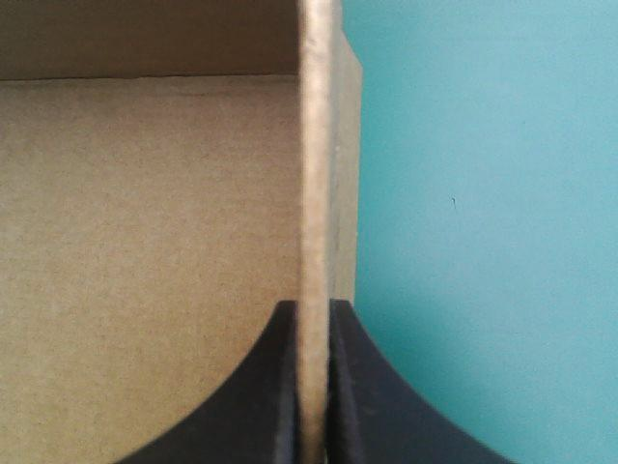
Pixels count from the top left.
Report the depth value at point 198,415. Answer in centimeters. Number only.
7.1
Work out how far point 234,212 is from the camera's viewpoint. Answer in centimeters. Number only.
18.3
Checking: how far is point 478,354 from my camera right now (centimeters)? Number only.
34.7
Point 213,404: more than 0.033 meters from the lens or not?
Yes.
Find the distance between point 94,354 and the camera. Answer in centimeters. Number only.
18.9
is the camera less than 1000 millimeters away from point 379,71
Yes.
